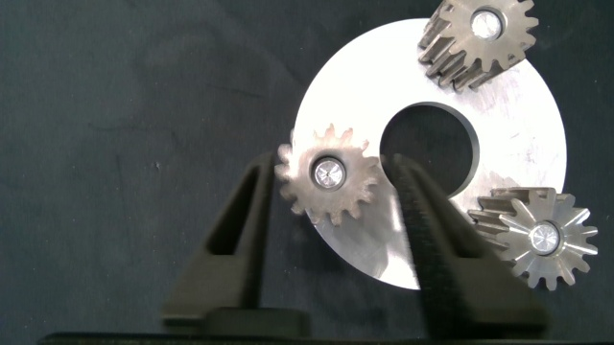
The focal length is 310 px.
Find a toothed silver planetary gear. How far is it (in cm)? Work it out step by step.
Position in the image: (329, 175)
Edge pixels: (281, 190), (378, 162)
Span in pixels = √((378 - 281)² + (190 - 162)²) = 101 px
Actual span ≈ 4.0 cm
Distance = focal length · actual span / span in pixels = 310 · 4.0 / 101 = 12.3 cm
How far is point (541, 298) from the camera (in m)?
0.162
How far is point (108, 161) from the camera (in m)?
0.165
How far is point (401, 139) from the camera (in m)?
0.165
